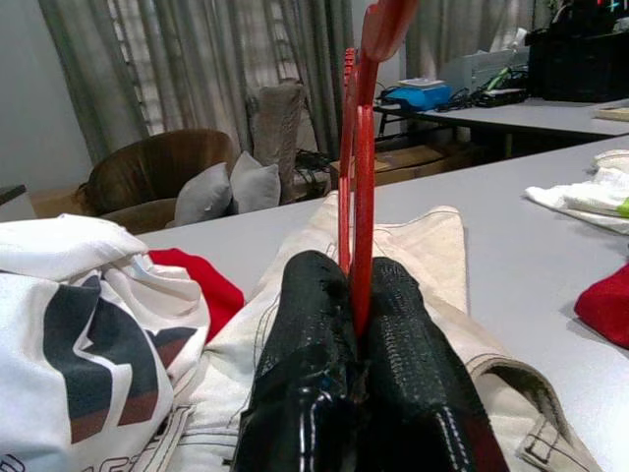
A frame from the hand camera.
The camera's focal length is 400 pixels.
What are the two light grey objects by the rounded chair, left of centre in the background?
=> Cushions
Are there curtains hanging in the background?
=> Yes, grey curtains hang along the back of the room.
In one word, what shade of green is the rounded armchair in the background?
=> Brown
how far the point at (189,203) from the point located at (363,207)
=> 1286 mm.
